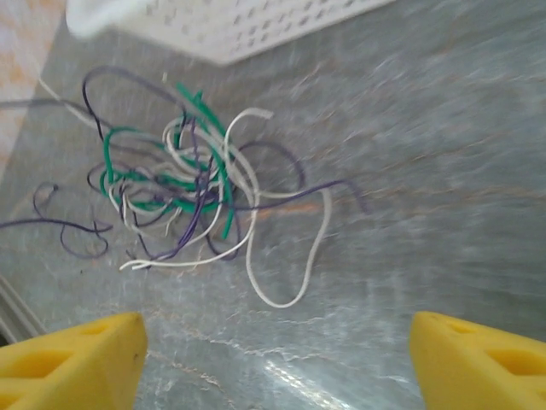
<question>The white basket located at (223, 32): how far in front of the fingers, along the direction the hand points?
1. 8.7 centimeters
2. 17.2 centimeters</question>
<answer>2</answer>
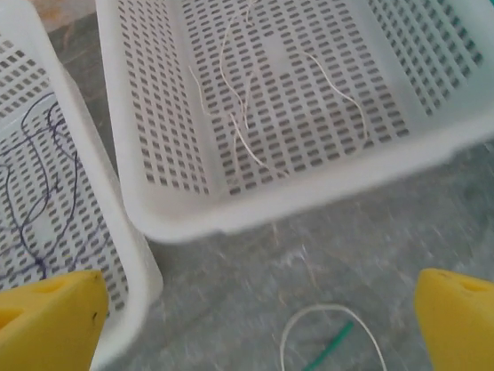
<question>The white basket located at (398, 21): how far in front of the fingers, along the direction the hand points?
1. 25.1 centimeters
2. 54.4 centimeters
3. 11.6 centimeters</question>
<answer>1</answer>
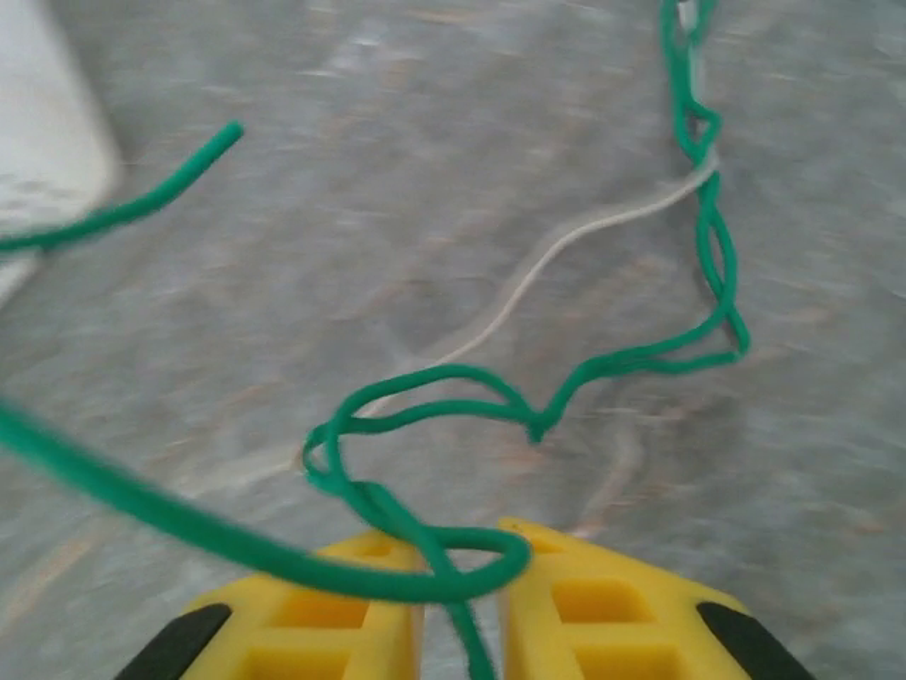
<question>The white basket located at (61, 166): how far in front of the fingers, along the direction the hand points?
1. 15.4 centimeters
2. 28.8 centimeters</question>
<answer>1</answer>
